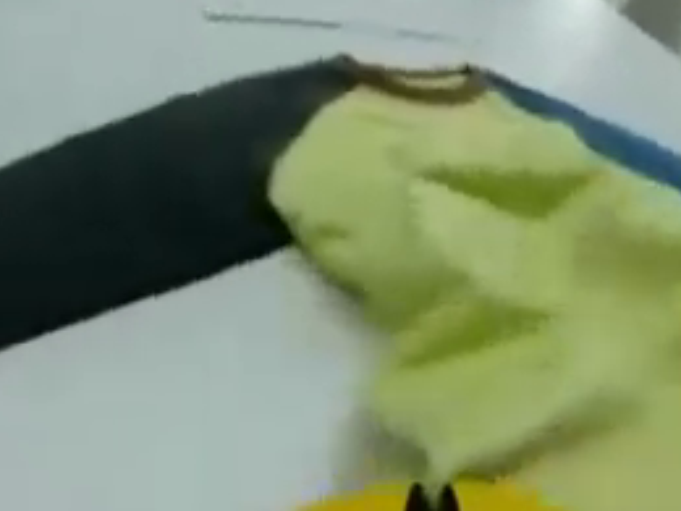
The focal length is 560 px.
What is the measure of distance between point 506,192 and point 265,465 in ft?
0.615

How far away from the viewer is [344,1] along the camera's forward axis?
536 mm

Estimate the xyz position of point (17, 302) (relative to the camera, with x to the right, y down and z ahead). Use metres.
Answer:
(-0.143, 0.021, 0.214)

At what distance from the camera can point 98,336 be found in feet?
0.700

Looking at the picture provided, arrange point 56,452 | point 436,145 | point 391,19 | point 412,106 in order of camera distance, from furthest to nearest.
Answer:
point 391,19
point 412,106
point 436,145
point 56,452

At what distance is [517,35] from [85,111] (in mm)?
481

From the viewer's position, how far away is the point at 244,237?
269 millimetres

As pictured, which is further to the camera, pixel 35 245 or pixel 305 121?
pixel 305 121

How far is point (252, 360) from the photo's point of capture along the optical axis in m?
0.222

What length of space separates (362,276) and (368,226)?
0.027 meters

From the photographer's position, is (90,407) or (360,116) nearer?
(90,407)

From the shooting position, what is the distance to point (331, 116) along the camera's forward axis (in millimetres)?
354

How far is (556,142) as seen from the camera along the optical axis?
36.7cm

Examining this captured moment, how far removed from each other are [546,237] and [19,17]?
45.7 centimetres

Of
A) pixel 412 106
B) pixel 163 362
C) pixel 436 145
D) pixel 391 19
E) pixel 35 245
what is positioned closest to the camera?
pixel 163 362

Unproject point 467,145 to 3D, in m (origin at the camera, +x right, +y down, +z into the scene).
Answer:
(0.081, -0.071, 0.346)

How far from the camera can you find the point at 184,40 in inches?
16.08

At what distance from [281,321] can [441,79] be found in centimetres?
27.5

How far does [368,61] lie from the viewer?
44.1cm

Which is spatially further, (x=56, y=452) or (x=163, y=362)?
(x=163, y=362)

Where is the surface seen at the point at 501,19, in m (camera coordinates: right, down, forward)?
(0.190, -0.290, 0.618)

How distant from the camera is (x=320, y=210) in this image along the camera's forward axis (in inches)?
10.93

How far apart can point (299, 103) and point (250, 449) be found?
24.0 cm
